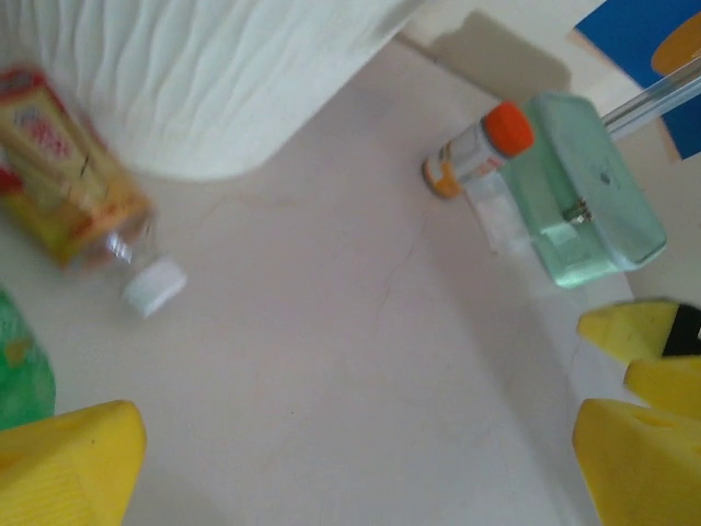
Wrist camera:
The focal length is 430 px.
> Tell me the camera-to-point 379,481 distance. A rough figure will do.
302 mm
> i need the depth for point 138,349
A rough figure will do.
243 mm
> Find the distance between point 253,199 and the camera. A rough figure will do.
329 mm
